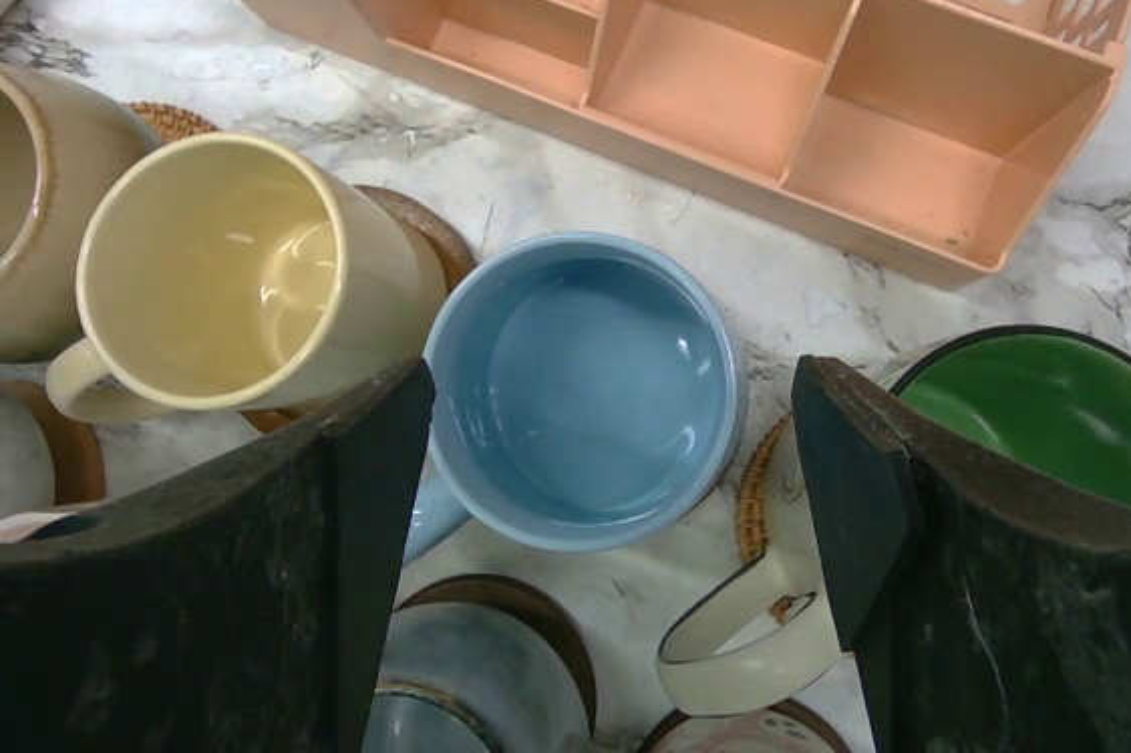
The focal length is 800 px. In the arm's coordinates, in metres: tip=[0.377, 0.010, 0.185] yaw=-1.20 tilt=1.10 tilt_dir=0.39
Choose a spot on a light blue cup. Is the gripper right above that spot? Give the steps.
Light blue cup: at (584, 359)
Going straight down, the gripper lands at: (642, 412)
Error right in the image: about -0.022 m
Error up in the image: about 0.020 m
Image right, in the arm's axes = (cos(yaw), sin(yaw)) = (cos(-1.20), sin(-1.20)) = (0.362, -0.932)
Image up, in the arm's axes = (-sin(yaw), cos(yaw)) = (0.932, 0.362)
Move = error right * image right + error up * image up = -0.022 * (0.362, -0.932) + 0.020 * (0.932, 0.362) = (0.011, 0.028) m
Goal = tip + move = (0.377, 0.010) + (0.011, 0.028) = (0.388, 0.038) m
Length of the move = sqrt(0.011^2 + 0.028^2) = 0.030 m
Lined up (within 0.02 m)? 0.030 >= 0.02, so no
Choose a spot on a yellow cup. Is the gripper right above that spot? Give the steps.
Yellow cup: at (244, 280)
Going straight down, the gripper lands at: (642, 412)
Error right in the image: about -0.149 m
Error up in the image: about 0.050 m
Image right, in the arm's axes = (cos(yaw), sin(yaw)) = (cos(-1.20), sin(-1.20)) = (0.362, -0.932)
Image up, in the arm's axes = (-sin(yaw), cos(yaw)) = (0.932, 0.362)
Move = error right * image right + error up * image up = -0.149 * (0.362, -0.932) + 0.050 * (0.932, 0.362) = (-0.007, 0.157) m
Goal = tip + move = (0.377, 0.010) + (-0.007, 0.157) = (0.370, 0.167) m
Length of the move = sqrt((-0.007)^2 + 0.157^2) = 0.157 m
Lined up (within 0.02 m)? 0.157 >= 0.02, so no
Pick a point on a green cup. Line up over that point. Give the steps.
Green cup: at (1053, 399)
Going straight down, the gripper lands at: (642, 412)
Error right in the image: about 0.126 m
Error up in the image: about -0.001 m
Image right, in the arm's axes = (cos(yaw), sin(yaw)) = (cos(-1.20), sin(-1.20)) = (0.362, -0.932)
Image up, in the arm's axes = (-sin(yaw), cos(yaw)) = (0.932, 0.362)
Move = error right * image right + error up * image up = 0.126 * (0.362, -0.932) + (-0.001) * (0.932, 0.362) = (0.045, -0.118) m
Goal = tip + move = (0.377, 0.010) + (0.045, -0.118) = (0.422, -0.108) m
Length of the move = sqrt(0.045^2 + (-0.118)^2) = 0.126 m
Lined up before moving (within 0.02 m)? 0.126 >= 0.02, so no
